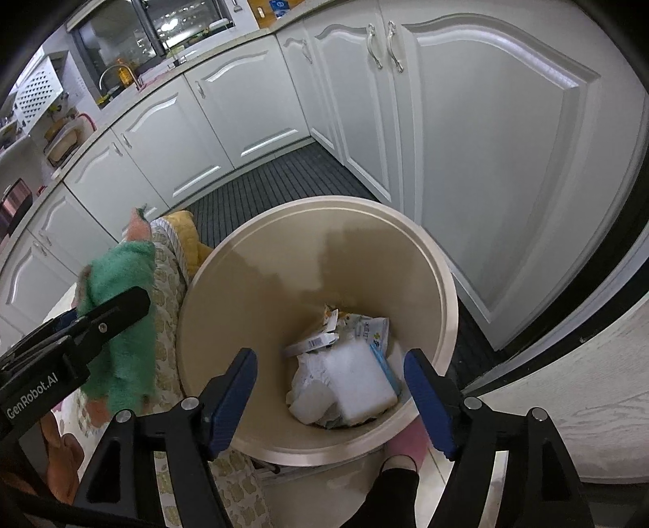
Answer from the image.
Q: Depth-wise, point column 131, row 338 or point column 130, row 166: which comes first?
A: It's point column 131, row 338.
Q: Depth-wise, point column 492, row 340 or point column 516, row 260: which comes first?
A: It's point column 516, row 260.
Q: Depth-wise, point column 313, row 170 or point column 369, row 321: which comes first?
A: It's point column 369, row 321.
